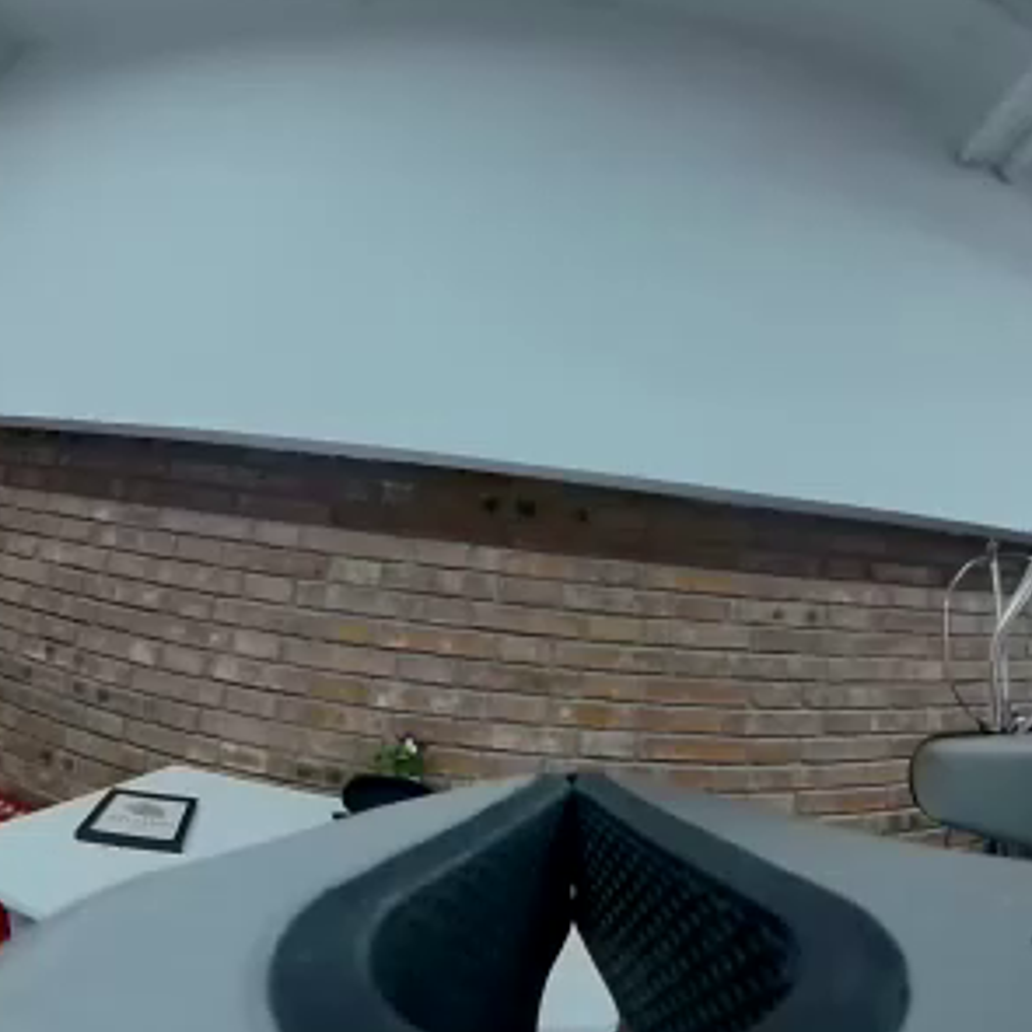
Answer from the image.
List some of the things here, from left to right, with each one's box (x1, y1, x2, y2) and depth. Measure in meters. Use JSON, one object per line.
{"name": "black framed tablet", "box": [73, 787, 196, 854], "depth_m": 0.595}
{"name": "small potted plant", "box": [343, 735, 430, 815], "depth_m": 0.885}
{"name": "potted green plant", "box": [371, 735, 427, 780], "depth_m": 0.888}

